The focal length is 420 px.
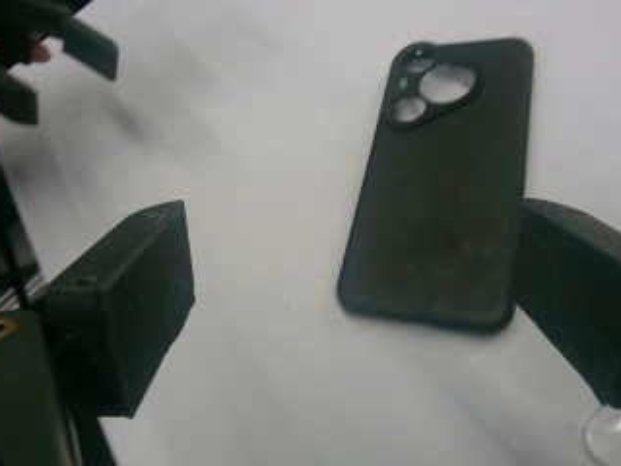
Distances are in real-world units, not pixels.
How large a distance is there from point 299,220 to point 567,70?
0.162 m

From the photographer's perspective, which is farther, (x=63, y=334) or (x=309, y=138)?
(x=309, y=138)

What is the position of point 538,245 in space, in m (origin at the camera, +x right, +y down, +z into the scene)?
(0.050, 0.003, 0.090)

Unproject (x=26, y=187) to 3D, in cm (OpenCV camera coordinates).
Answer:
(-23.0, -3.7, 34.5)

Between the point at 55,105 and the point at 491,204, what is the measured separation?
1.270 ft

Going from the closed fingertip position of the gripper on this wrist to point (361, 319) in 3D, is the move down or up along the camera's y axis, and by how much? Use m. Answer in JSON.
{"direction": "down", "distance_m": 0.034}

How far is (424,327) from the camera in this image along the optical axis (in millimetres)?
184

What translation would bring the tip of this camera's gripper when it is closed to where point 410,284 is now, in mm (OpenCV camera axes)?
(33, 17, 76)

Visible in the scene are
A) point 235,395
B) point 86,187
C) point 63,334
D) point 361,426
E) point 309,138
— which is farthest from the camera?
point 86,187

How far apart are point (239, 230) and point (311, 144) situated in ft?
0.220

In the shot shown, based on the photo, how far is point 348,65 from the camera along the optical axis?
0.276m

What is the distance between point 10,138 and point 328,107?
12.33 inches

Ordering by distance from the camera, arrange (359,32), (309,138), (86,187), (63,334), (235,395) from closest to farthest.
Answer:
1. (63,334)
2. (235,395)
3. (309,138)
4. (359,32)
5. (86,187)

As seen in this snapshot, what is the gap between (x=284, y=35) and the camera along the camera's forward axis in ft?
1.035

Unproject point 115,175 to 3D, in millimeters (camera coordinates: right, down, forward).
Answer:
(-142, -42, 311)

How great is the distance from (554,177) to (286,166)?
0.470ft

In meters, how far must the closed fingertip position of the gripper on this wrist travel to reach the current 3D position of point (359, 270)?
0.090

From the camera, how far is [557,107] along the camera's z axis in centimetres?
20.8

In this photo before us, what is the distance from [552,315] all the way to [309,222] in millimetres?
155

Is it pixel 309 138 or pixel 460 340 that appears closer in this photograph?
pixel 460 340

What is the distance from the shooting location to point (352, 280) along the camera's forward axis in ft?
0.658

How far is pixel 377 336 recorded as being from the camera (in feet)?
0.623

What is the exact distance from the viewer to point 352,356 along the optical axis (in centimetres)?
19.0

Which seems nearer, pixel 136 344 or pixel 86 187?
pixel 136 344

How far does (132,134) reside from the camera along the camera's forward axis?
1.072 feet

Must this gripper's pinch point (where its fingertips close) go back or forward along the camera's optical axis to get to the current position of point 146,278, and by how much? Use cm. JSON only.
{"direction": "back", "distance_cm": 3.3}

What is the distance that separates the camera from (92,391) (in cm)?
7.2
